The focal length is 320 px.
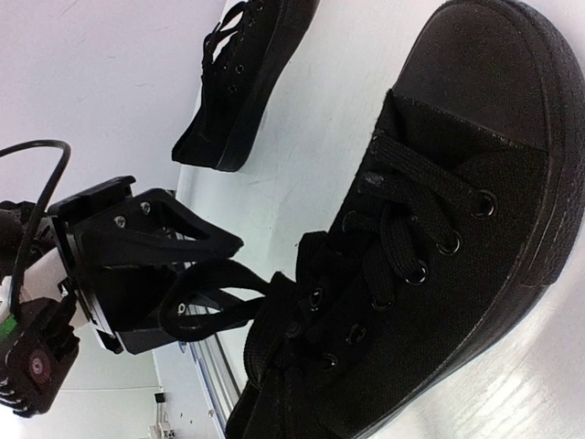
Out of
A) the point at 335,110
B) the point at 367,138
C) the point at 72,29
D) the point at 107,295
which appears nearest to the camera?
the point at 107,295

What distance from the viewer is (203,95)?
10.77 inches

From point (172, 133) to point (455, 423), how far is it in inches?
25.18

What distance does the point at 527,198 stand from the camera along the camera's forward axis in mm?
70

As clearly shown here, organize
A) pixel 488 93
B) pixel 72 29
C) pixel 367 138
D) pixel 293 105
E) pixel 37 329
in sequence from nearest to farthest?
pixel 488 93
pixel 37 329
pixel 367 138
pixel 293 105
pixel 72 29

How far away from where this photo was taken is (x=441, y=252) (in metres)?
0.092

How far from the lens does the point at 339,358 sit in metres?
0.111

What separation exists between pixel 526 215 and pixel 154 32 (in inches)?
24.02

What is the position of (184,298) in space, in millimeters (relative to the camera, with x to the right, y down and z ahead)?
(-63, 48, 184)

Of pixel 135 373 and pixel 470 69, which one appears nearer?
pixel 470 69

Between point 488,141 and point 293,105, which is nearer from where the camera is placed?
point 488,141

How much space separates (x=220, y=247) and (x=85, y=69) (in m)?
0.547

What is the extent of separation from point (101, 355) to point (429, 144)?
1.790 meters

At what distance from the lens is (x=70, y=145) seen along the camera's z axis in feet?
1.710

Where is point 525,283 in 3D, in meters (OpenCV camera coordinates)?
(0.074, 0.020, 0.076)

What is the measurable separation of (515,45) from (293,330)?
0.417ft

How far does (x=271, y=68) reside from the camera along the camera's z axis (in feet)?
0.861

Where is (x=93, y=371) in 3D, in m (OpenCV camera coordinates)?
(-1.074, 0.849, 1.397)

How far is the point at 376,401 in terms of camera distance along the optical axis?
0.376ft

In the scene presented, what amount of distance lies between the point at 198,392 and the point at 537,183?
1.620 feet

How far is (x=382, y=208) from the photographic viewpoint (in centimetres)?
10.5

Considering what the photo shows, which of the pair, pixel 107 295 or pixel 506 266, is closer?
pixel 506 266

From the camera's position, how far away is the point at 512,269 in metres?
0.077
